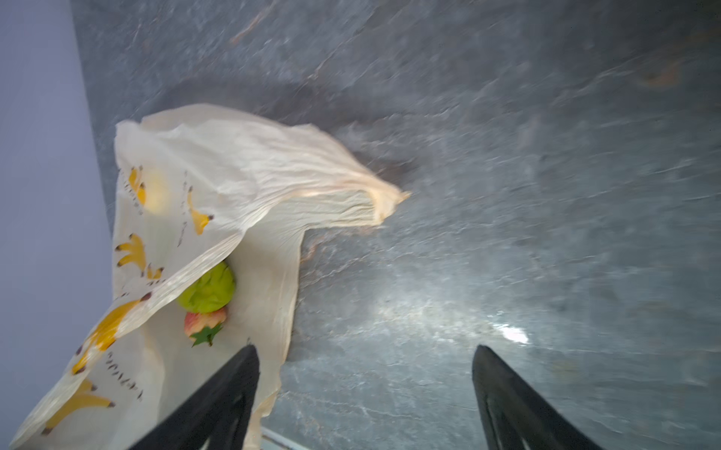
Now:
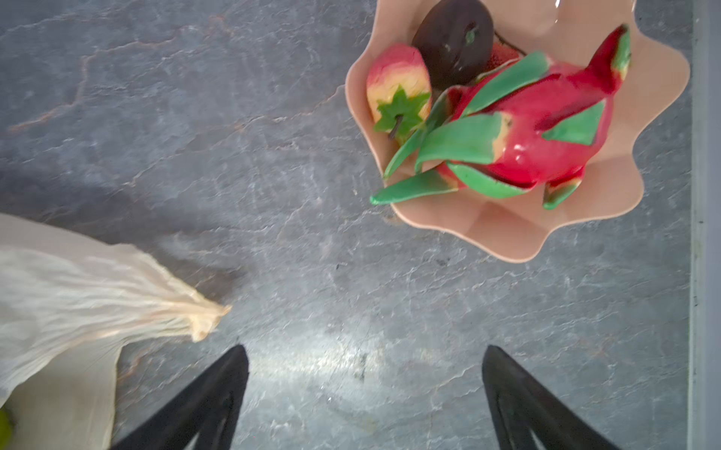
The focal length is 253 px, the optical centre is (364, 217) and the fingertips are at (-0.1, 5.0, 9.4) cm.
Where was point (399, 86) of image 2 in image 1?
out of view
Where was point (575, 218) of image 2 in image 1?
out of view
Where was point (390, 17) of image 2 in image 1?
out of view
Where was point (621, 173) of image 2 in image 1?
out of view
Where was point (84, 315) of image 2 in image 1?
[291, 176]
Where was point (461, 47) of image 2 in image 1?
out of view
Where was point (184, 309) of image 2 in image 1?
[370, 182]
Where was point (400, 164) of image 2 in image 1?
out of view
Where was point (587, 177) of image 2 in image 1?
out of view
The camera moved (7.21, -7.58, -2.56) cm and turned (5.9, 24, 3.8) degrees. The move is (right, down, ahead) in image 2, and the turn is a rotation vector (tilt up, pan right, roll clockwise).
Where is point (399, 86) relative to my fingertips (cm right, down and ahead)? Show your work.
Same point in image 1: out of view, so can't triangulate
Depth: about 16.7 cm
Right of the camera: about 2.3 cm
Down from the camera: about -8.1 cm
Offset = (right, down, depth) - fingertips = (2.3, -8.1, 16.7) - (-0.1, 5.0, 9.4) = (2.4, -13.1, 7.3) cm
Between the fingers? no
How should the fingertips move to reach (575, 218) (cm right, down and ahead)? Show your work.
Same point in image 1: out of view, so can't triangulate
Depth: about 20.7 cm
Right of the camera = (x - centre x) * depth / focal length = (575 - 364) * 20.7 / 253 = 17.3 cm
Down from the camera = (y - centre y) * depth / focal length = (218 - 217) * 20.7 / 253 = 0.1 cm
Offset = (right, down, depth) - fingertips = (17.3, 0.1, 20.7) - (-0.1, 5.0, 9.4) = (17.4, -4.9, 11.3) cm
Between the fingers? no
